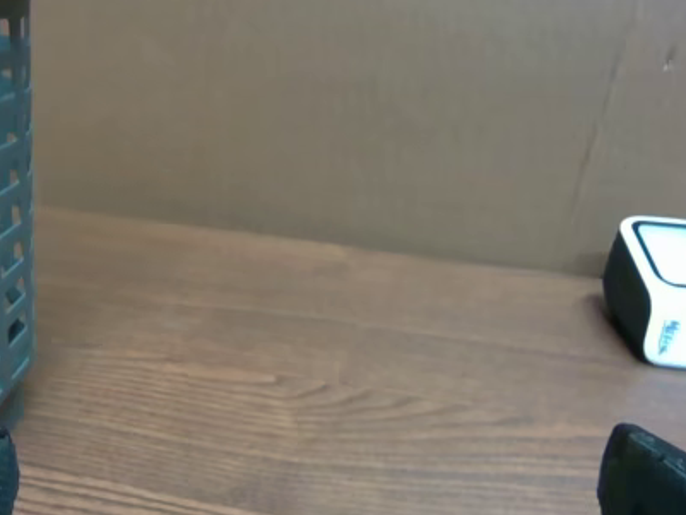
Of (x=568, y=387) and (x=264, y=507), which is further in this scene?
(x=568, y=387)

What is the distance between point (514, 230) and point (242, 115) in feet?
1.064

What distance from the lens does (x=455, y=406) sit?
40.4cm

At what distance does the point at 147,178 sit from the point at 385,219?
0.953 feet

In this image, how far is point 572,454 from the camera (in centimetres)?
37.2

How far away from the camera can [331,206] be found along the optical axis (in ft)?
2.103

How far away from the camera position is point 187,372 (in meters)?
0.405

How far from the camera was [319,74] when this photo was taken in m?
0.582

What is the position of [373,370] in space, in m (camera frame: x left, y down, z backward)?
(-0.023, 0.087, -0.432)

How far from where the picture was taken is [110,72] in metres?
0.613

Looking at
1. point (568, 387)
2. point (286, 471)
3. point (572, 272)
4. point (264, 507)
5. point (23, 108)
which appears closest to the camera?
point (23, 108)

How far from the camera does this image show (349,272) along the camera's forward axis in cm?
57.7

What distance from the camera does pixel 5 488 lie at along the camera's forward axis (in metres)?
0.089

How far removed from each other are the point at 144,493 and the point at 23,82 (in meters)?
0.230

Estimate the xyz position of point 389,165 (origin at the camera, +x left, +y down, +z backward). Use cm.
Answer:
(-4.9, -10.0, -61.2)

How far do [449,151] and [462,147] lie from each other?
0.014 m

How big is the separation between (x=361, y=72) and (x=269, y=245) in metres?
0.209

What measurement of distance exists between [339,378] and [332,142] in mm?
290

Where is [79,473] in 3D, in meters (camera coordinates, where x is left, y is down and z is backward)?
(0.153, 0.125, -0.310)

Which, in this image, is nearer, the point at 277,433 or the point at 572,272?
the point at 277,433

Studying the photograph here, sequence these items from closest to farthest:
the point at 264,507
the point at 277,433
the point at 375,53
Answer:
1. the point at 264,507
2. the point at 277,433
3. the point at 375,53

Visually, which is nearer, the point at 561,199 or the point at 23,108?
the point at 23,108

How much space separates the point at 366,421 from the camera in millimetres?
379
